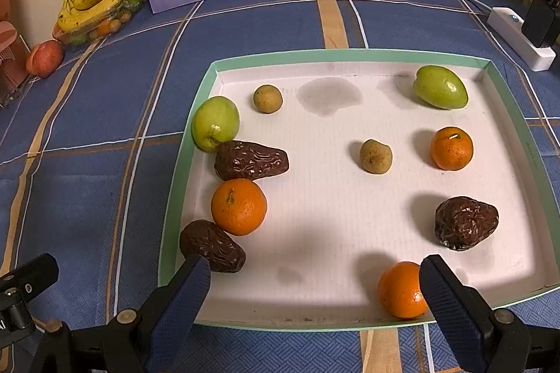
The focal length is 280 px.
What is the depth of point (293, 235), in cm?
19.7
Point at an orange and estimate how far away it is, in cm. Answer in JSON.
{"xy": [239, 206], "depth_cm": 17.6}
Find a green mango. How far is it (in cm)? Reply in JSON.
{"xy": [440, 87], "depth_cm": 21.7}
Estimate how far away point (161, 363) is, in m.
0.06
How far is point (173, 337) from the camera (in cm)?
7.0
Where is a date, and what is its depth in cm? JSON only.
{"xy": [250, 159], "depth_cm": 19.9}
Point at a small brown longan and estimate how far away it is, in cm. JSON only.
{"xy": [267, 98], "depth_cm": 23.2}
